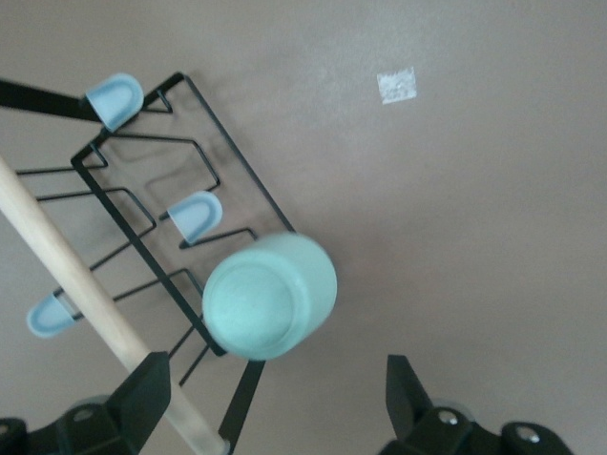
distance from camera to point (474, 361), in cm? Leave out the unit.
34.0

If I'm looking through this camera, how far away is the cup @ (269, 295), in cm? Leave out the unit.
22.5

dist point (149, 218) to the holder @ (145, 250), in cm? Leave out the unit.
3.0

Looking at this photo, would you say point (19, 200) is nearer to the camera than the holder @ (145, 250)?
Yep

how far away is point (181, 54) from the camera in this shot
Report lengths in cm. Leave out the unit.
31.0

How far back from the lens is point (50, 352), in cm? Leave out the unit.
37.3

